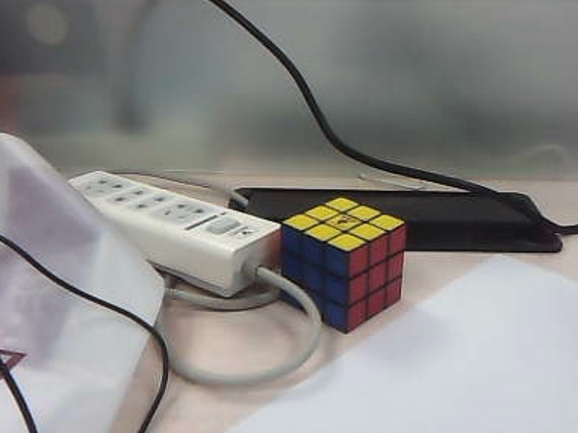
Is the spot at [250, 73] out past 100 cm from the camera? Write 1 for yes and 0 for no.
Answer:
0
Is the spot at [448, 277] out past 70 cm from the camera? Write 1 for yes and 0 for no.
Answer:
0
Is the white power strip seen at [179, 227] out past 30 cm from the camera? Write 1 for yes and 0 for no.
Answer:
1
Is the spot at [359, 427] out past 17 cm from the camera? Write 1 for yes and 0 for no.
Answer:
1
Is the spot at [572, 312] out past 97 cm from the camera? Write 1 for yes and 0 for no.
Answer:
0
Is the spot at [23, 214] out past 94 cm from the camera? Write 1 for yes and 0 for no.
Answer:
0
